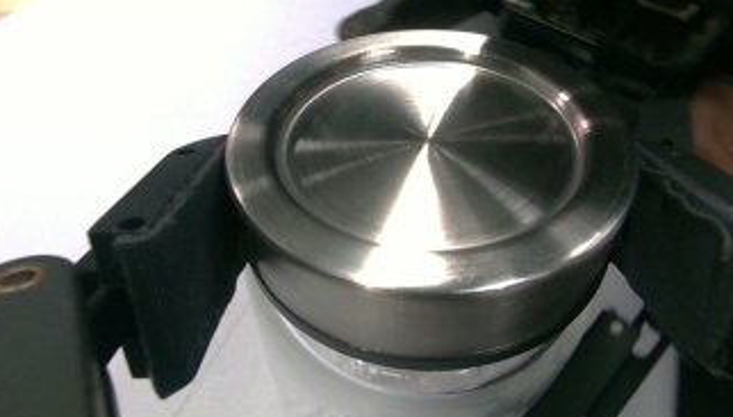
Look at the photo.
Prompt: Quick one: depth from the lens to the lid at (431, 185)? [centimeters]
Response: 8.9

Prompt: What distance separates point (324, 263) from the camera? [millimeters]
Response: 79

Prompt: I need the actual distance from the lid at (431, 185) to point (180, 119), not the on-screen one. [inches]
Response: 10.9

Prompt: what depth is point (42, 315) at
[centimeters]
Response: 6.5

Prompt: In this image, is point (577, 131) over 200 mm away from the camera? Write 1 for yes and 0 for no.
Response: 0

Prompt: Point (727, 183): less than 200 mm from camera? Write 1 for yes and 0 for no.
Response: 1

